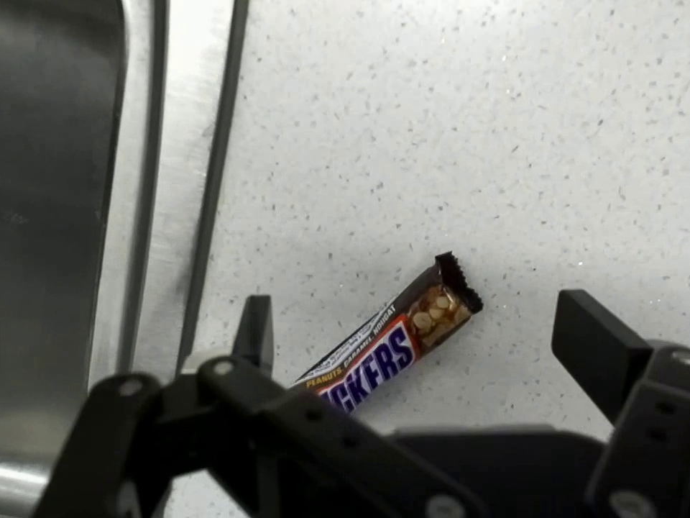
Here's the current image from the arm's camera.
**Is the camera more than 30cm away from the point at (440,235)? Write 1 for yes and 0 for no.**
0

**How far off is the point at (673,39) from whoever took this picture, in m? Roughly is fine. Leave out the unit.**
0.24

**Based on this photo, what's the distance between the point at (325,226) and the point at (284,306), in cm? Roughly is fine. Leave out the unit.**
5

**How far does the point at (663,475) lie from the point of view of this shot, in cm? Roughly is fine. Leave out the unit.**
8

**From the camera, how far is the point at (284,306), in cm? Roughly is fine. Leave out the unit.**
26

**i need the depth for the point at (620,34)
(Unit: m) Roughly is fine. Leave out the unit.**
0.24

